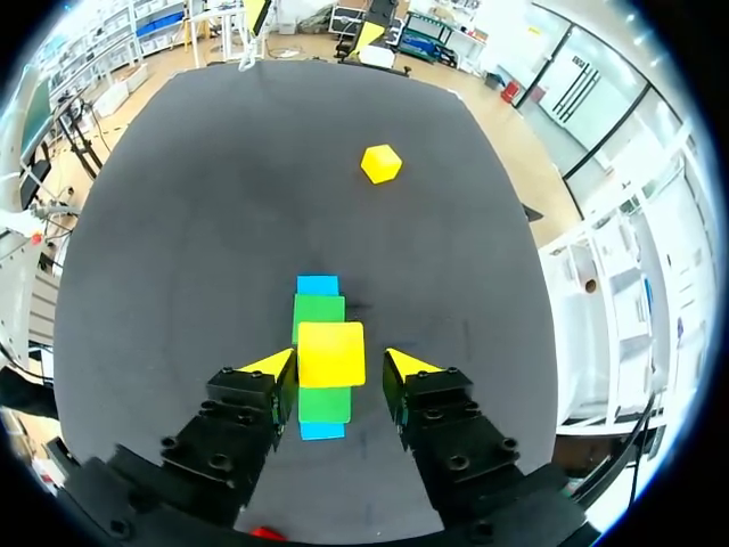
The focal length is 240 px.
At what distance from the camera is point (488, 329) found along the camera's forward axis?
0.734 feet

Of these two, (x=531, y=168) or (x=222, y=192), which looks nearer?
(x=222, y=192)

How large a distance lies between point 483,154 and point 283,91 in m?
0.359

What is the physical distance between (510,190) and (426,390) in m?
0.395

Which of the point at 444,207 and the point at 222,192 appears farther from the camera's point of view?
the point at 444,207

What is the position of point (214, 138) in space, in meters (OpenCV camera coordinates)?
(-0.173, -0.164, 0.246)

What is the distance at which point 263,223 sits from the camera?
8.53 inches

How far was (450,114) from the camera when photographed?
380mm

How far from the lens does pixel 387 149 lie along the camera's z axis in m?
0.246

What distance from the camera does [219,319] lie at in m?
0.177

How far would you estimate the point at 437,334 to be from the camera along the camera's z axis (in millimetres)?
211

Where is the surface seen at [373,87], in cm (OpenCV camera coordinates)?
(4.6, -33.3, 35.9)

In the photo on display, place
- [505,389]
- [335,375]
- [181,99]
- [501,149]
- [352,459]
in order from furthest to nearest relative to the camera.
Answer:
[501,149]
[181,99]
[505,389]
[352,459]
[335,375]

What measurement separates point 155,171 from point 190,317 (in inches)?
7.77

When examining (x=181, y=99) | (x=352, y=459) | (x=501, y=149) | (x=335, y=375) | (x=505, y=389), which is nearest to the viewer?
(x=335, y=375)

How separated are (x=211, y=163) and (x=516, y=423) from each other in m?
0.477

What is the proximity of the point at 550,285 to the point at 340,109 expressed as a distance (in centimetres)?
152.2

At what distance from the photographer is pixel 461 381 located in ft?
0.252

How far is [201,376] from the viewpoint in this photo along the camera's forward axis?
15.5 centimetres

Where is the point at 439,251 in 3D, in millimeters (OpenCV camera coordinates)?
(97, -15, 246)

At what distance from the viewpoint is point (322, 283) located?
0.176 meters

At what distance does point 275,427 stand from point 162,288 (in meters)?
0.181

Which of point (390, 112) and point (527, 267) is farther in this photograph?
point (390, 112)
